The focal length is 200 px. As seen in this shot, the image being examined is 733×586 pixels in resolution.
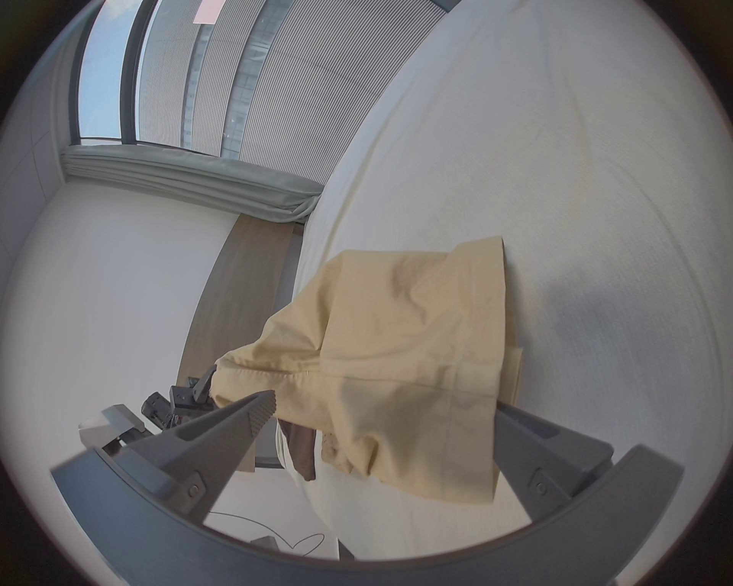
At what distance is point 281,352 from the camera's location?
0.824ft

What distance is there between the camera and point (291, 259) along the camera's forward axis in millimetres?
1168

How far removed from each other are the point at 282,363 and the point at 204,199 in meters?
1.384

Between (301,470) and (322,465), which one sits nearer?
(322,465)

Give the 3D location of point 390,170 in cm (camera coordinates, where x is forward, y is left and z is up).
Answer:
(35.0, -4.9, 24.3)

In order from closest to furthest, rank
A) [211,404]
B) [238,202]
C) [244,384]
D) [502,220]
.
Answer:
[502,220] → [244,384] → [211,404] → [238,202]

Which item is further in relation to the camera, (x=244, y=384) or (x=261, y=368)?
(x=261, y=368)

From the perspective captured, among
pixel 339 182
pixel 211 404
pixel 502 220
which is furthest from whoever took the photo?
pixel 339 182

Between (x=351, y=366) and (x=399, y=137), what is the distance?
452mm

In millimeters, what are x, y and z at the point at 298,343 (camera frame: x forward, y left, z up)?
(249, 89, -66)

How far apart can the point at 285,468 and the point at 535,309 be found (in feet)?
3.067

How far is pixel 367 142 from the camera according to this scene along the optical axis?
55.7 centimetres

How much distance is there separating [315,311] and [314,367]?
77mm

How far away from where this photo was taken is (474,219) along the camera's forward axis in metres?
0.166

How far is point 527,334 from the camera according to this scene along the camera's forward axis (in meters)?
0.109

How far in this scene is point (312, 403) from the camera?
0.220 m

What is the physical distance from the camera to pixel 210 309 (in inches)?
32.59

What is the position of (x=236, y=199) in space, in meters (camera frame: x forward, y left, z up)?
(1.025, 0.803, 0.585)

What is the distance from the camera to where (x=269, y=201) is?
1086 mm

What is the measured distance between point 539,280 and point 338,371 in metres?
0.167

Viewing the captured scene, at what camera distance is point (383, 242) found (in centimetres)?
31.0

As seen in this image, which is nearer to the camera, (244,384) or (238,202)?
(244,384)

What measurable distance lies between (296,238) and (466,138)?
123.4 centimetres
